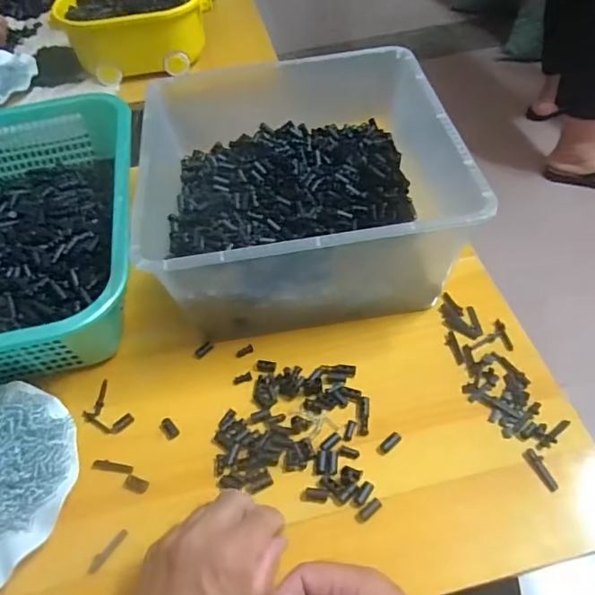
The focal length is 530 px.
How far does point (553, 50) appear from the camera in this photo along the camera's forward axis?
1321mm

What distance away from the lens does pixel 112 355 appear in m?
0.535

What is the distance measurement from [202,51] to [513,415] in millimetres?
787

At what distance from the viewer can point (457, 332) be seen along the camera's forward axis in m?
0.519

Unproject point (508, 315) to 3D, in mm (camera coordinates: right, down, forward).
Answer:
(209, 18, 524)

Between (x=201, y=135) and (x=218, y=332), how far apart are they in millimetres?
258

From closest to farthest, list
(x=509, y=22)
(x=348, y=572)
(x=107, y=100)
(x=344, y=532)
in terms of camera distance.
(x=348, y=572), (x=344, y=532), (x=107, y=100), (x=509, y=22)

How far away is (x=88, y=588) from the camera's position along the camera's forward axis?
403 millimetres

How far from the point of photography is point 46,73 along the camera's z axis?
898 millimetres

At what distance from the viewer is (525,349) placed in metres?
0.498

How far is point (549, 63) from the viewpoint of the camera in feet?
4.484

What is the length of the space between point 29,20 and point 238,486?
1.063 metres

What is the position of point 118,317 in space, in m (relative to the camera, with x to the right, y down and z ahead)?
(-0.178, 0.020, 0.528)

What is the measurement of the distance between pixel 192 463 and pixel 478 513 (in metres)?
0.238

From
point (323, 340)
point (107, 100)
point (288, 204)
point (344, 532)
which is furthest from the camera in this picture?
point (107, 100)

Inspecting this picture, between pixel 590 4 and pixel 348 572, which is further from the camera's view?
pixel 590 4

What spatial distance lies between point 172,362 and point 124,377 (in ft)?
0.159

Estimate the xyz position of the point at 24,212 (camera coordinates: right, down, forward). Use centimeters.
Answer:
(-31.7, -9.8, 61.6)

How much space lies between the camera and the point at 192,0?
2.756 ft

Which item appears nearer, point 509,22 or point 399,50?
point 399,50

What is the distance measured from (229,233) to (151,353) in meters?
0.146

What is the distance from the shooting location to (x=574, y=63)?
125.5cm

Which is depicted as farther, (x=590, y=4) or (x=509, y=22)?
(x=509, y=22)
